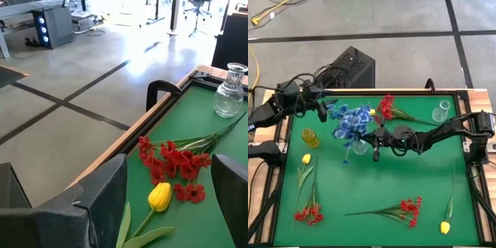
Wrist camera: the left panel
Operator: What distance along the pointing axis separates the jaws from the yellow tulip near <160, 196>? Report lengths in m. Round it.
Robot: 0.21
